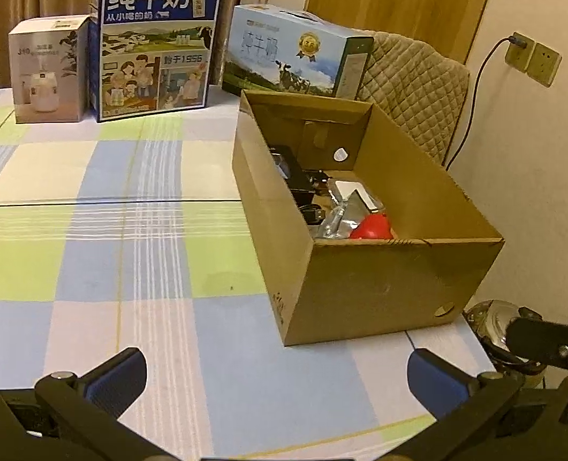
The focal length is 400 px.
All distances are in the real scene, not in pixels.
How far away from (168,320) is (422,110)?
88.5 cm

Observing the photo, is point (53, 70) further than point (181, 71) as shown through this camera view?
No

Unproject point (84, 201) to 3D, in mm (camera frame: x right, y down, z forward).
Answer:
(-263, -42, 482)

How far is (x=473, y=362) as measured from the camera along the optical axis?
0.390 meters

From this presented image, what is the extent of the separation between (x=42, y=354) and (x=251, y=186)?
0.299 m

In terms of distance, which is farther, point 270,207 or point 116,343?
point 270,207

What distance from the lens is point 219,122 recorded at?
72.7cm

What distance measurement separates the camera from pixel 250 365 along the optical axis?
0.345m

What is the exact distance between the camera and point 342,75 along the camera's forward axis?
0.711 meters

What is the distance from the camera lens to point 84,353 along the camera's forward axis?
316 mm

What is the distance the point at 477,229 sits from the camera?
1.294 feet

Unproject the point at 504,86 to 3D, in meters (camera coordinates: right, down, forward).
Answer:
(0.567, -0.379, 0.875)

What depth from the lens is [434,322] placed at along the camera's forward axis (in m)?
0.413

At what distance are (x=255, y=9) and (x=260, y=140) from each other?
46.9cm

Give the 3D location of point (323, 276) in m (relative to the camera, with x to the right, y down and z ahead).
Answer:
(0.031, 0.037, 0.316)

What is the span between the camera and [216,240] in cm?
47.3

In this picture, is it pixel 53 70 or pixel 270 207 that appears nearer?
pixel 270 207

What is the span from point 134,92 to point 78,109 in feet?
0.351

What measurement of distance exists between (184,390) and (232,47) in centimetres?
71.9

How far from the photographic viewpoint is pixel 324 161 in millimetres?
641

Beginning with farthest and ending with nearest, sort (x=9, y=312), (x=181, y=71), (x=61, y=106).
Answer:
1. (x=181, y=71)
2. (x=61, y=106)
3. (x=9, y=312)

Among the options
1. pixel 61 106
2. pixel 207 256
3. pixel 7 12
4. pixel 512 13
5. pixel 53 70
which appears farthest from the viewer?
pixel 7 12

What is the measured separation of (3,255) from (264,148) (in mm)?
325
